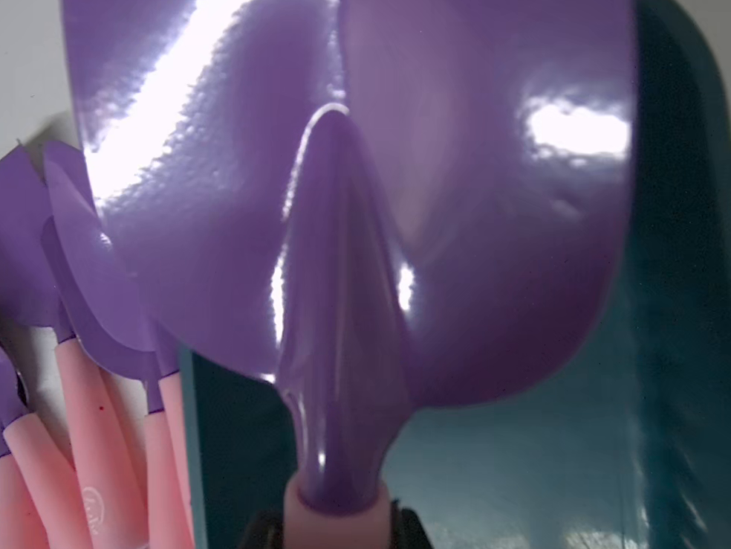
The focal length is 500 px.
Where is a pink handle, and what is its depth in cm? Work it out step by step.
Position in the image: (112, 497)
Edge pixels: (73, 457), (125, 444)
Apparent size = √((125 − 73)² + (457 − 444)²) = 54 px
Actual size ≈ 2.6 cm
Depth = focal length × actual size ÷ apparent size = 500 × 2.6 ÷ 54 = 24.1 cm
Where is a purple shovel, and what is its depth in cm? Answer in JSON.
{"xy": [350, 38], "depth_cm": 6.4}
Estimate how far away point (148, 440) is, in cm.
25.5
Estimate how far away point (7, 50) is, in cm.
28.8
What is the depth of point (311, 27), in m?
0.06
